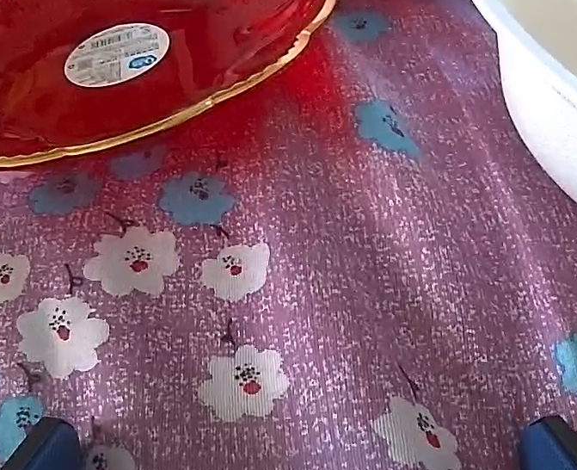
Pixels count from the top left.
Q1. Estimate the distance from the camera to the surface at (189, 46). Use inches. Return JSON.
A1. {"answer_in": 7.4}

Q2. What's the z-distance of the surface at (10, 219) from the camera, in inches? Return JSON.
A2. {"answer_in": 5.7}

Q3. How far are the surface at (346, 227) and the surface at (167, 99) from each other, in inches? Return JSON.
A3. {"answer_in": 3.1}

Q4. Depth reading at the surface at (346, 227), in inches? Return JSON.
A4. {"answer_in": 5.4}

